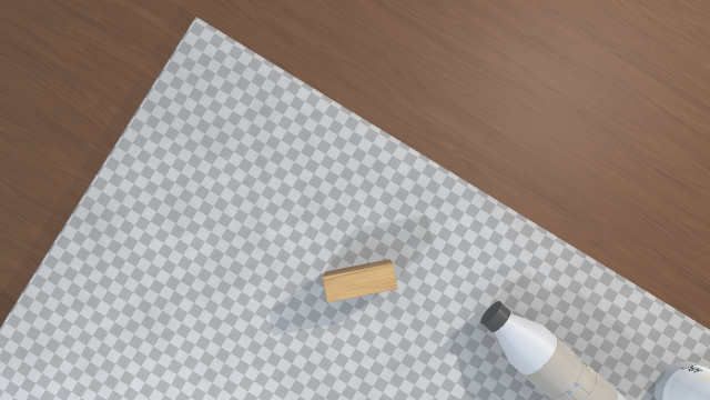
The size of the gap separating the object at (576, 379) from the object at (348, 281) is 10cm.
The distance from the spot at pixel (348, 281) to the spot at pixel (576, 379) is 24cm.
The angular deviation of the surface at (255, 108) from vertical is 90 degrees.
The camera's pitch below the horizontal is 88 degrees.
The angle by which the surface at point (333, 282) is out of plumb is 90 degrees.
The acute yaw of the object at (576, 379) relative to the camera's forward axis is 47 degrees.
